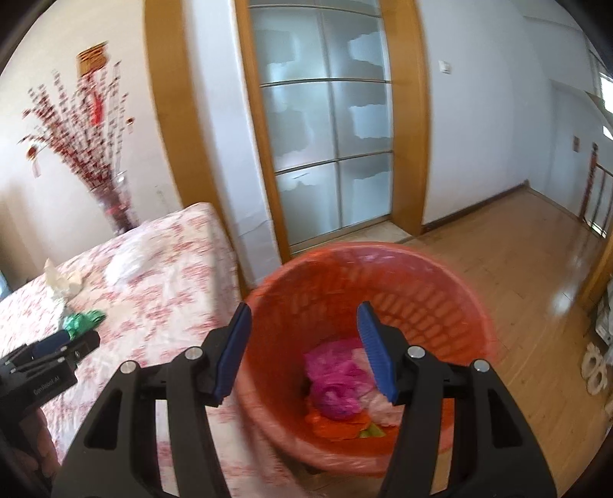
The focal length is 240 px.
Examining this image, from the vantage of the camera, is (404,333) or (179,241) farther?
(179,241)

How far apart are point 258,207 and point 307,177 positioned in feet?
1.55

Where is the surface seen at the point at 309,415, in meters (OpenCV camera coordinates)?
(0.007, 0.250, 0.294)

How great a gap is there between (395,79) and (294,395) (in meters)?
1.65

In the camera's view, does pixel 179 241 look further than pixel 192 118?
No

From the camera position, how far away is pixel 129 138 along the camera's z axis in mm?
633

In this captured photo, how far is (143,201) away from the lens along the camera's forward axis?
0.80 meters

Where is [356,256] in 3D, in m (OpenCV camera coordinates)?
(0.073, 0.009, 0.324)

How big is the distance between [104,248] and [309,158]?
1.16 meters

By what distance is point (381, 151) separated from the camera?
1.46 metres

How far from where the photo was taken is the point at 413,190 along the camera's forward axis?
1.43 metres

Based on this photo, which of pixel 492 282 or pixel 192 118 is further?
pixel 492 282

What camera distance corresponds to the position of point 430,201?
1.47 metres

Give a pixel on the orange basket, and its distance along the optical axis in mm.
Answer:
(441, 291), 267 mm

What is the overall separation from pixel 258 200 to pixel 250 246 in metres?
0.24

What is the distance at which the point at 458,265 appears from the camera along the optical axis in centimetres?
127.3

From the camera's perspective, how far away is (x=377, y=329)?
9.0 centimetres

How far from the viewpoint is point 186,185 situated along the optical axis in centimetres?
83.7
